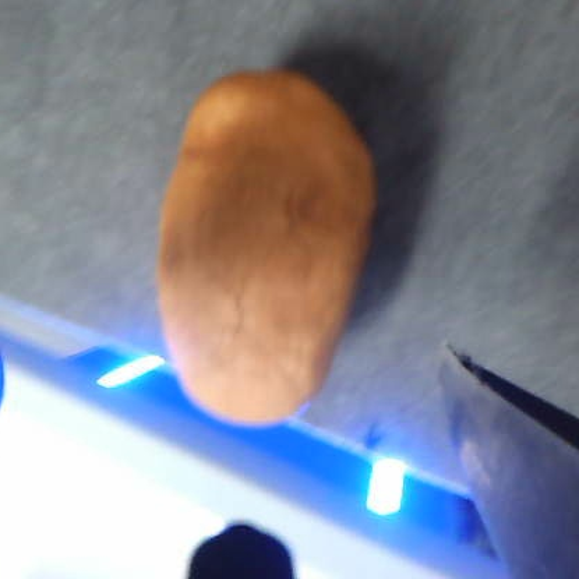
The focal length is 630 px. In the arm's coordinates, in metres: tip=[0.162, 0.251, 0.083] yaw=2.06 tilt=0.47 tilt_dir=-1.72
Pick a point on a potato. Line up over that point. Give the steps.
Potato: pixel (267, 246)
Spot straight below the gripper: (270, 336)
Offset right in the picture ≈ 0.000 m
Offset up in the picture ≈ 0.023 m
Picture right, in the arm's axes = (cos(yaw), sin(yaw)) = (cos(2.06), sin(2.06)) = (-0.470, 0.883)
Picture up, in the arm's axes = (-sin(yaw), cos(yaw)) = (-0.883, -0.470)
Move = offset right × picture right + offset up × picture up = 0.000 × (-0.470, 0.883) + 0.023 × (-0.883, -0.470) = (-0.020, -0.011) m
Target = tip + move = (0.162, 0.251) + (-0.020, -0.011) = (0.142, 0.240) m
Distance to move = √((-0.020)² + (-0.011)²) = 0.023 m
Lined up before moving (within 0.02 m)? 0.023 ≥ 0.02, so no
